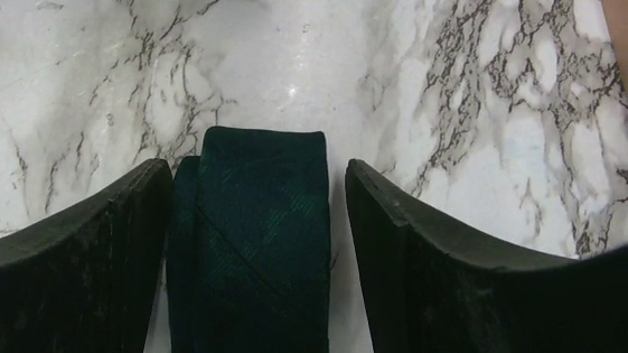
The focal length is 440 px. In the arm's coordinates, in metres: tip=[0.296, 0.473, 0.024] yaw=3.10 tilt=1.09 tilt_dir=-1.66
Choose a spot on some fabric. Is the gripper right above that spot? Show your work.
Fabric: pixel (249, 239)
Spot straight below the gripper: (256, 171)
Error right in the picture ≈ -0.003 m
Error up in the picture ≈ -0.020 m
Picture right, in the arm's axes = (cos(yaw), sin(yaw)) = (cos(3.10), sin(3.10)) = (-0.999, 0.042)
Picture up, in the arm's axes = (-sin(yaw), cos(yaw)) = (-0.042, -0.999)
Move = error right × picture right + error up × picture up = -0.003 × (-0.999, 0.042) + (-0.020) × (-0.042, -0.999) = (0.004, 0.020) m
New position = tip + move = (0.296, 0.473) + (0.004, 0.020) = (0.300, 0.493) m
Length of the move = √(0.004² + 0.020²) = 0.02040 m
Lined up (within 0.02 m)? 0.02040 ≥ 0.02, so no
